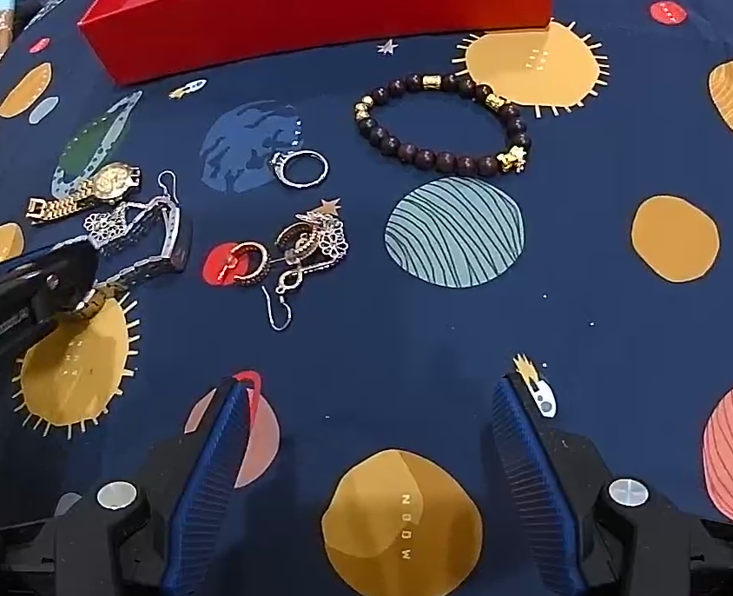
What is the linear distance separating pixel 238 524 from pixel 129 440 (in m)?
0.053

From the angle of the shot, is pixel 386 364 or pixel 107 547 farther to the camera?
pixel 386 364

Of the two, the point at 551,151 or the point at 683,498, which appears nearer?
the point at 683,498

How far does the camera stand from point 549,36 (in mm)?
221

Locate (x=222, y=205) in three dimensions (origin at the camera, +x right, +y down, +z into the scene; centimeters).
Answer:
(-6.0, -3.8, 21.5)

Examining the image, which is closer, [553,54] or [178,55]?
[553,54]

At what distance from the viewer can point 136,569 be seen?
0.067 meters

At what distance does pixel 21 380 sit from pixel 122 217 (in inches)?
3.42

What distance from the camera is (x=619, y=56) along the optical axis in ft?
0.682

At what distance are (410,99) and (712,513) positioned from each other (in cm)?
19.6

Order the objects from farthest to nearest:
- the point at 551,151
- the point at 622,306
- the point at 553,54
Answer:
the point at 553,54 > the point at 551,151 > the point at 622,306

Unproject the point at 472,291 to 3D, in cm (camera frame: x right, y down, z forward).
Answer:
(3.5, -0.2, 17.5)

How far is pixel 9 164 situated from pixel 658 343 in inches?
13.65

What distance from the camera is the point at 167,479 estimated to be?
85 mm

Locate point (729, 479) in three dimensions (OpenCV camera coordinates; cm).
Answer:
(10.8, 5.7, 12.9)

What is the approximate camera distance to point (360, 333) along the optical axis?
0.581 ft

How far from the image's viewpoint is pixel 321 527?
0.496ft

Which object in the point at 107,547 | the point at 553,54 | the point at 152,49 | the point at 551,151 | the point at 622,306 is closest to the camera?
the point at 107,547

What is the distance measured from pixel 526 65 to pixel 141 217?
0.605 feet

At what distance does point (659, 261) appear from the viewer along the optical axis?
164 millimetres

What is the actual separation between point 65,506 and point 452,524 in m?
0.138

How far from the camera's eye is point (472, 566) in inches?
5.39

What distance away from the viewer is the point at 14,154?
275 mm
